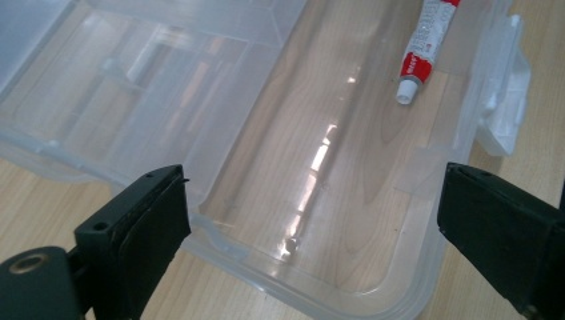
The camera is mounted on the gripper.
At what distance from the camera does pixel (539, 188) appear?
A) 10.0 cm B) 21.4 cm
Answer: B)
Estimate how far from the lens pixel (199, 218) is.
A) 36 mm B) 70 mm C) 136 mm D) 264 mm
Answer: D)
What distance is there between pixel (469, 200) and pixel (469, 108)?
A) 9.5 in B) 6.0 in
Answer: B)
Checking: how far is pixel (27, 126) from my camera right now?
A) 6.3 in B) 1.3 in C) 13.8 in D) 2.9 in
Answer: C)
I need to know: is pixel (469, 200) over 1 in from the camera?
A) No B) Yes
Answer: B)
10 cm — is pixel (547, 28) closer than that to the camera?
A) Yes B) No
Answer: B)
